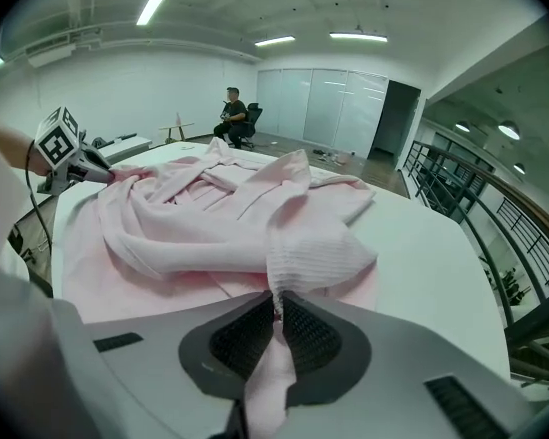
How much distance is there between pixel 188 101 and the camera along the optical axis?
3.173m

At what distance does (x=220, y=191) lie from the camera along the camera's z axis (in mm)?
280

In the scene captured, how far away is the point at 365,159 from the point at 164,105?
5548 millimetres

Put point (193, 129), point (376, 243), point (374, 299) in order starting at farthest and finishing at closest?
point (193, 129) > point (376, 243) > point (374, 299)

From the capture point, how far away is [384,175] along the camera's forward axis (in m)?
2.855

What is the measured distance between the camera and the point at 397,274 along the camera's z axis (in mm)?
163

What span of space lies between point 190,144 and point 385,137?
19.597ft

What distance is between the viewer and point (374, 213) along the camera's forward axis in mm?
271

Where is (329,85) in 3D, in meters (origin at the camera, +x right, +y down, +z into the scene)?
(1.552, -3.837, 3.312)

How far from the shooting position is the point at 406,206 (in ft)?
1.015

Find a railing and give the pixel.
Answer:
[516, 222]

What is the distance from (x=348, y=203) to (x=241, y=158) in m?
0.306

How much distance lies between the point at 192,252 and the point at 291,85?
5.688 m

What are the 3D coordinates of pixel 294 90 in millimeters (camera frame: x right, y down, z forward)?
(612, -4074, 3877)

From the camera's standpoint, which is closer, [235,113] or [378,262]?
[378,262]

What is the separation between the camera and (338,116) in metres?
3.660

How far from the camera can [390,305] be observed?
0.430ft

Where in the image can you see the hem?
[306, 256]

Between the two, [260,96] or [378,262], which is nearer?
[378,262]
